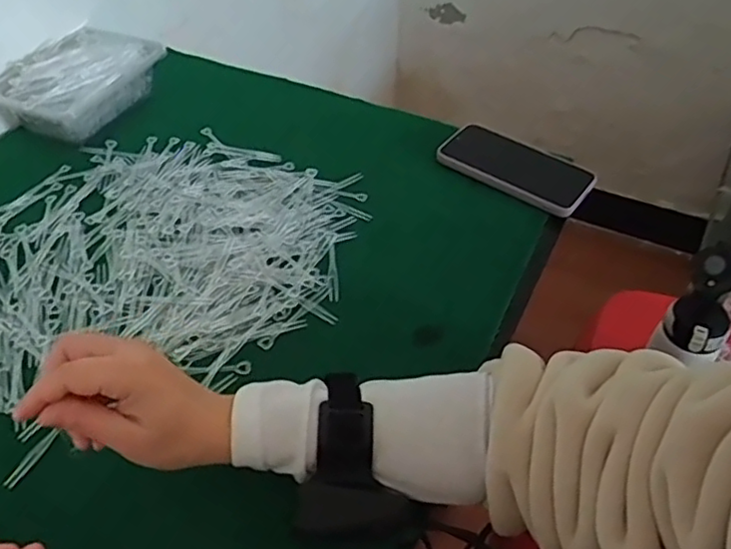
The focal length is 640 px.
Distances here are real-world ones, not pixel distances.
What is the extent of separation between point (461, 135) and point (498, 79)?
0.91 metres

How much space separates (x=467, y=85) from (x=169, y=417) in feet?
4.47

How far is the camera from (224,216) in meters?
0.62

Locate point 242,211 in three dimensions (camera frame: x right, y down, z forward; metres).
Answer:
(-0.121, -0.062, 0.628)

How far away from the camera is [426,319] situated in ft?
1.83

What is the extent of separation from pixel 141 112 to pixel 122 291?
0.931 ft

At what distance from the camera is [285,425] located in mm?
410

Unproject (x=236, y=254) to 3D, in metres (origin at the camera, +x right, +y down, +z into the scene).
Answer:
(-0.118, -0.019, 0.585)

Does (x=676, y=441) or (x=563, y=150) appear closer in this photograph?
(x=676, y=441)

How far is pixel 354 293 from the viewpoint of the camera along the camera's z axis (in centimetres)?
56.9

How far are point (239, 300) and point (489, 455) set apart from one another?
0.841ft

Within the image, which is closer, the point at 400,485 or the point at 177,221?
the point at 400,485

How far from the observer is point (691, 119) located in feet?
4.54

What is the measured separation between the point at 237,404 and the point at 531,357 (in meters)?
0.20

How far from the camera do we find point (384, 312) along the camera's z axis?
55.9cm

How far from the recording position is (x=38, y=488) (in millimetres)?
465

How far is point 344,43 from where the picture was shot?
1.64 metres

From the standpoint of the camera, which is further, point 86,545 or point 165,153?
point 165,153

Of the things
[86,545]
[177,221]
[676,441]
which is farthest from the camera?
[177,221]

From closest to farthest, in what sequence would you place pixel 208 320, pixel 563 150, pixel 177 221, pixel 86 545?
1. pixel 86 545
2. pixel 208 320
3. pixel 177 221
4. pixel 563 150

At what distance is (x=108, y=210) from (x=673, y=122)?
1.24m

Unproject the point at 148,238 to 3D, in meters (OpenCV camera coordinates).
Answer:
(-0.206, -0.035, 0.606)

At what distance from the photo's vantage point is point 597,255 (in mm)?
1583
